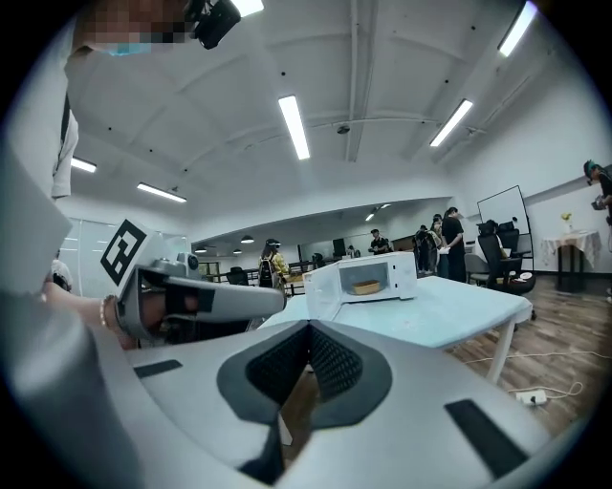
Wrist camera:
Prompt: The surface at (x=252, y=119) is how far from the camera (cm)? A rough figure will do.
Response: about 209 cm

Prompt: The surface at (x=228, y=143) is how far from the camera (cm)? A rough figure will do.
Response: about 249 cm

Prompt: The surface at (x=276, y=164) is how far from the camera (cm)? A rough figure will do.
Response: about 348 cm

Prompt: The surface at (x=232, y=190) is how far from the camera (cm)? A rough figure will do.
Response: about 372 cm

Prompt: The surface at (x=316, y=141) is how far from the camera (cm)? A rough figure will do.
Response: about 282 cm

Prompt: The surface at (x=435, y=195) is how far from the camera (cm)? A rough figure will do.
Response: about 297 cm

